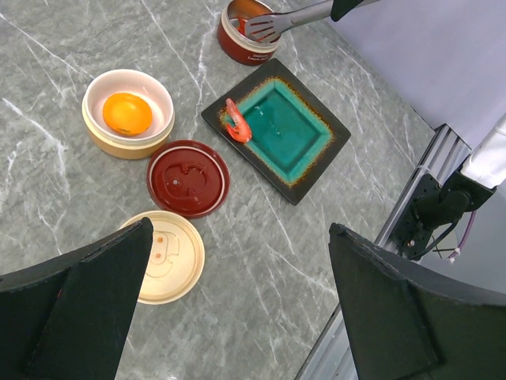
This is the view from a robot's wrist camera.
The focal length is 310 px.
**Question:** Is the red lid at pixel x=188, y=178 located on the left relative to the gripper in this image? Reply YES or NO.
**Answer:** YES

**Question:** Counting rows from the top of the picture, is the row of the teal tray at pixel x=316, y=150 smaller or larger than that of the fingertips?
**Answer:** smaller

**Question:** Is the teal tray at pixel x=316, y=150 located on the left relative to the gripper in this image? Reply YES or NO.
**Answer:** NO

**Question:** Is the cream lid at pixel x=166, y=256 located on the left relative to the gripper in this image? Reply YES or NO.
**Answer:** YES

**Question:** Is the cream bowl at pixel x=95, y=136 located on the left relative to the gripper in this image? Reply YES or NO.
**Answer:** YES

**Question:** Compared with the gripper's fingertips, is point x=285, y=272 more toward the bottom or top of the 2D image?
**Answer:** bottom

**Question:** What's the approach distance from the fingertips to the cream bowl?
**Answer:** 21.9 cm

